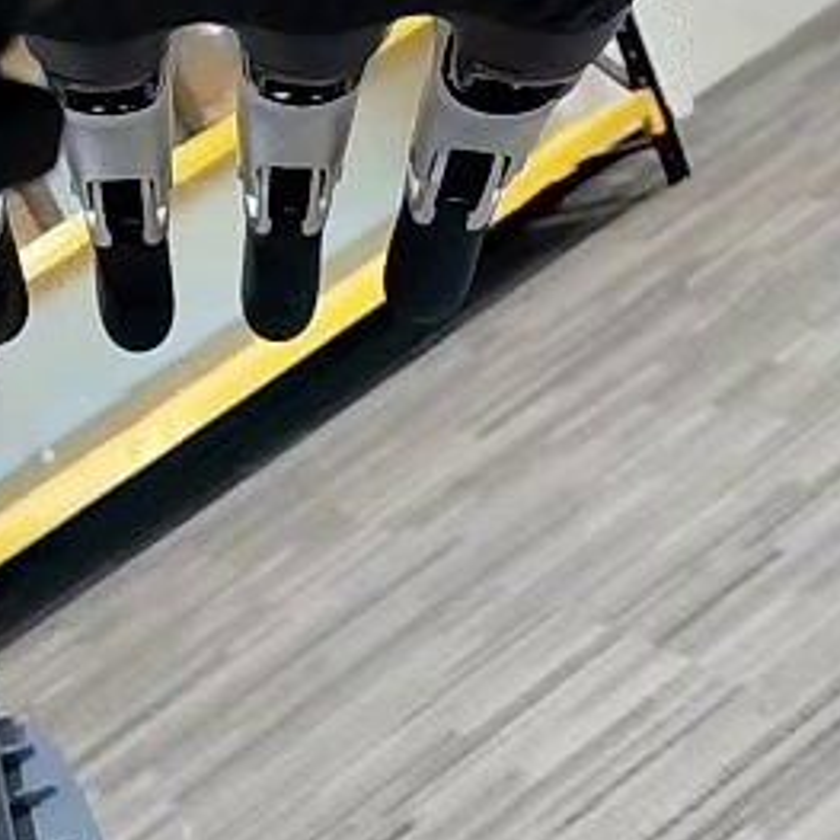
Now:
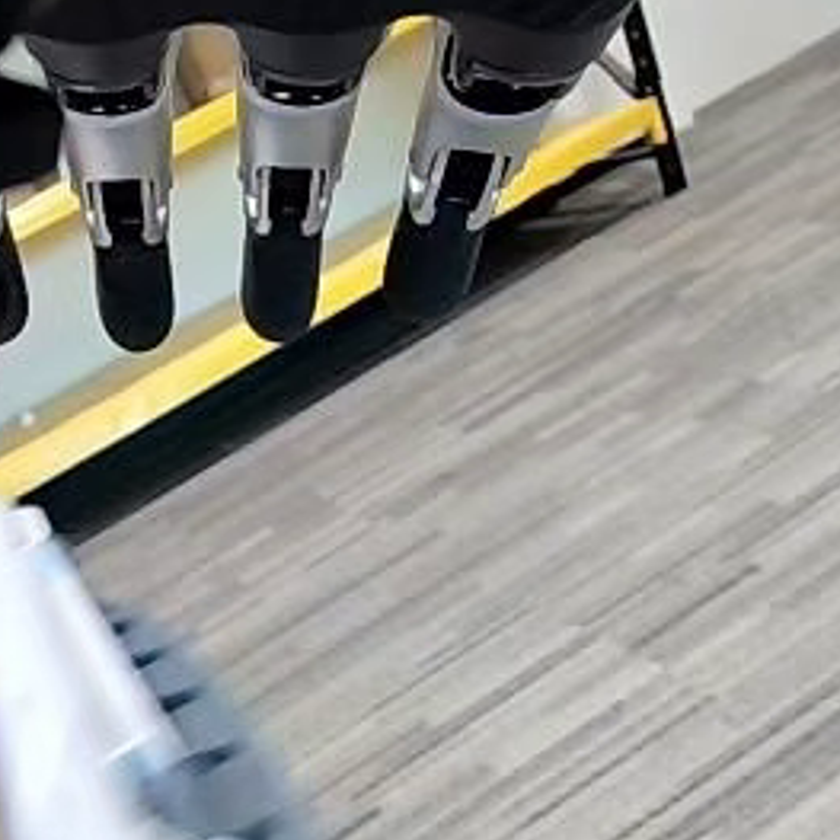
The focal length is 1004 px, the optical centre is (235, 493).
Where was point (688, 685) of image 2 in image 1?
[717, 676]
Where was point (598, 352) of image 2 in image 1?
[610, 347]
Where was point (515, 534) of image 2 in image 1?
[536, 535]
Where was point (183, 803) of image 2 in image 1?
moved
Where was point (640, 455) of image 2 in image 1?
[657, 446]
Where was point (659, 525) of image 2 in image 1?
[680, 516]
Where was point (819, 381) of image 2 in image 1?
[833, 359]
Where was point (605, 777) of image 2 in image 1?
[639, 775]
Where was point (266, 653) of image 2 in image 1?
[294, 671]
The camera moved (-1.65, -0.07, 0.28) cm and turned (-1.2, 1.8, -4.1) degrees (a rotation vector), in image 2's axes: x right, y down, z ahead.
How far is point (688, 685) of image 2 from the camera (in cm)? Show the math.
In image 1: (717, 676)
Lens distortion: small
Without the rotation = (717, 676) rotated by (1.2, -1.8, 4.1) degrees = (664, 684)
Shift in x = 664 − 688 = -24 px
Pixels from centre = 664 − 235 = 429 px
Depth = (focal length × move right − pixels from centre × move ahead) ÷ shift = (1004 × (-1.65) − 429 × 0.28) ÷ (-24) = (-1656.6 − 120.12) ÷ (-24) = -1776.72 ÷ (-24) = 74.0 cm
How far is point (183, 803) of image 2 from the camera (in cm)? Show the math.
In image 1: it moved, so can't triangulate
Depth by eye ≈ 20.1 cm
